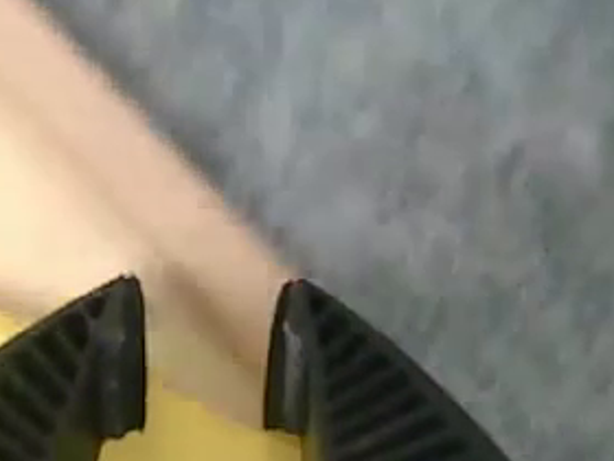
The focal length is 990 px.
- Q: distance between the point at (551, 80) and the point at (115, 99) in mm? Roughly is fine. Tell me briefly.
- 65 millimetres
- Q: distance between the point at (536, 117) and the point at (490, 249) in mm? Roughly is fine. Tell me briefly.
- 21 millimetres
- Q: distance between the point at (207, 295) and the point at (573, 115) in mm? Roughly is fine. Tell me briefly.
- 61 millimetres
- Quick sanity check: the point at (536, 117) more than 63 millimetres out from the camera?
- yes
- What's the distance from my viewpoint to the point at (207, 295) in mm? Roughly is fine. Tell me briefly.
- It's about 138 millimetres away.
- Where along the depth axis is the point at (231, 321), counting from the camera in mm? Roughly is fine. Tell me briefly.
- About 139 millimetres.
